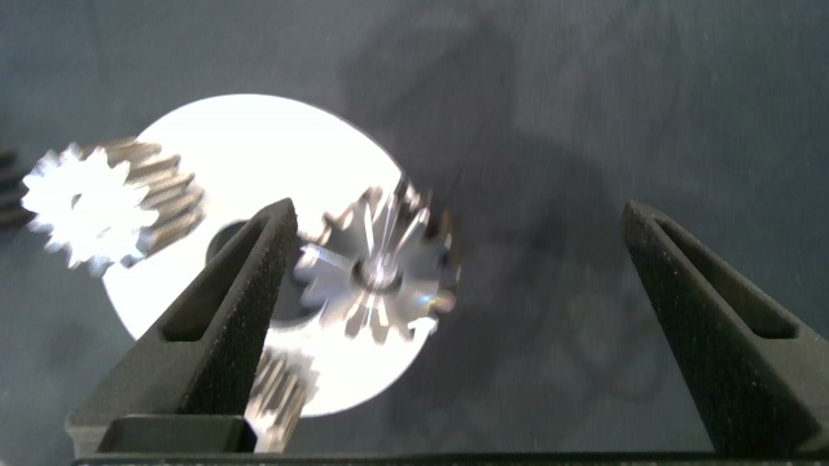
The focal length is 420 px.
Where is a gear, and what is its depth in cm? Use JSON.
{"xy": [378, 269], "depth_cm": 12.4}
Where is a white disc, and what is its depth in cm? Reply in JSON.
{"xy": [268, 150], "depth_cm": 14.6}
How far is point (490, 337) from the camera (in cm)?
17.4
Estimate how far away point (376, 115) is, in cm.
14.8
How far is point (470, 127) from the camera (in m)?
0.147
